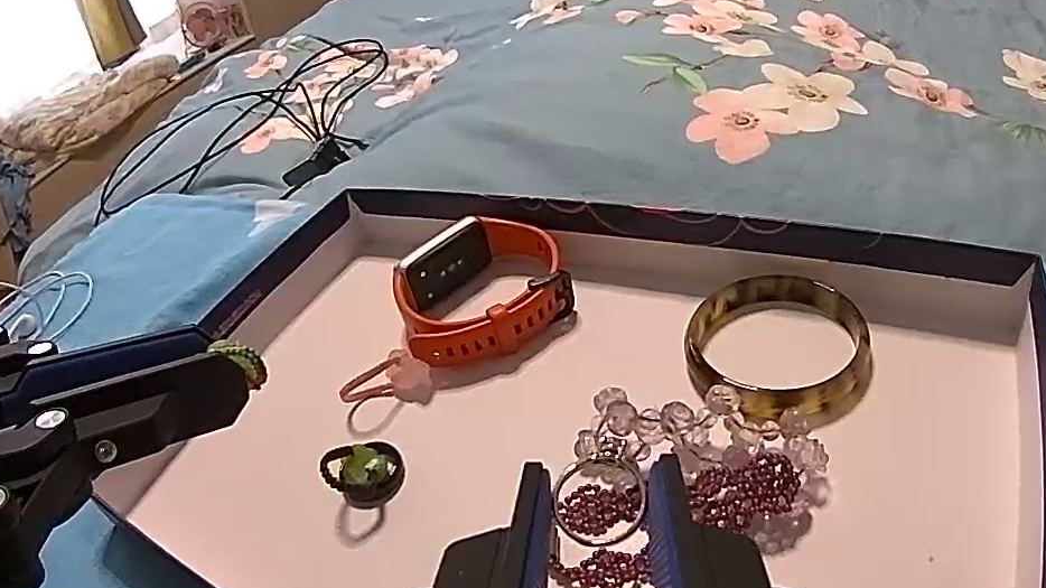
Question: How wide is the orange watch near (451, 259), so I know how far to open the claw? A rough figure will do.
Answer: 0.07 m.

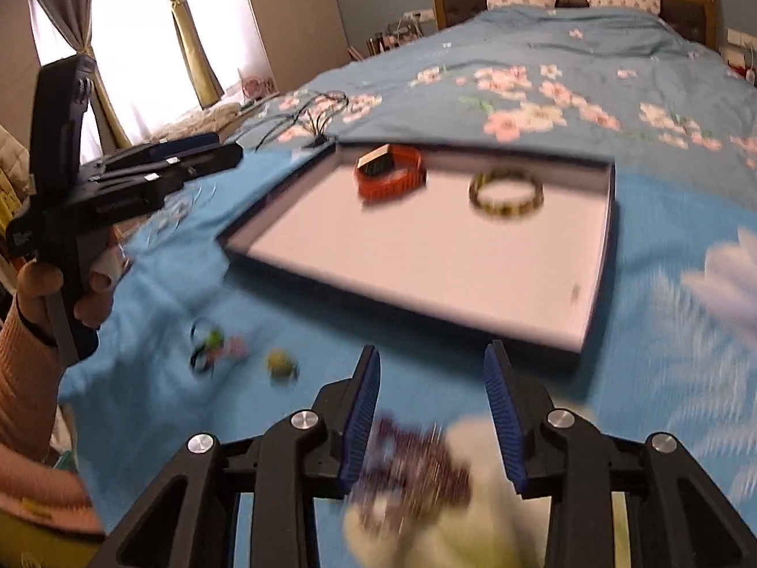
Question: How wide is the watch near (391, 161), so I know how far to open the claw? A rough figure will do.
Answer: 0.07 m.

